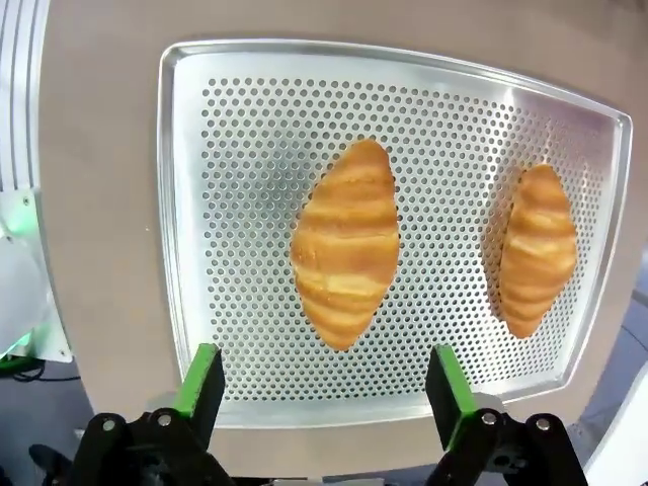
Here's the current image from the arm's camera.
**Question:** gripper aperture needed for the croissant (meters)? Round it. Tell me briefly.
**Answer:** Something like 0.07 m.

**Question:** In three-dimensional space, how far apart are the croissant at (346, 244) and the perforated tray at (183, 203) (meters)? Round it. Tell me briefly.
**Answer:** Close to 0.12 m.

**Question:** depth of the croissant
Answer in meters. Round it. Tell me briefly.
**Answer:** Maybe 0.22 m.

**Question:** In the real world, how long is the croissant (meters)? Round it. Tell me briefly.
**Answer:** close to 0.12 m

